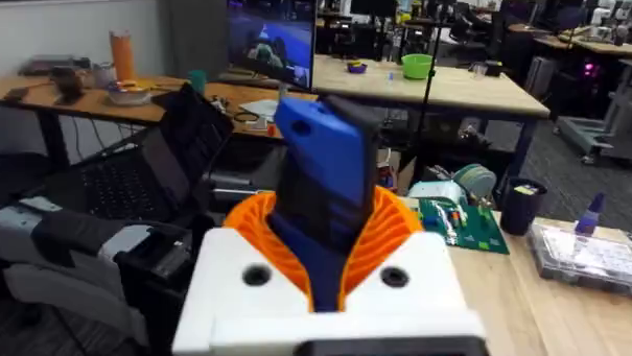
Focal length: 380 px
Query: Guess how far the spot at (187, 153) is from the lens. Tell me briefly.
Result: The camera is 80 centimetres from the spot at (187, 153).
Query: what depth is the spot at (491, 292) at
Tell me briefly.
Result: Somewhere near 61 centimetres.
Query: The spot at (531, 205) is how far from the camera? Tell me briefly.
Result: Roughly 71 centimetres.
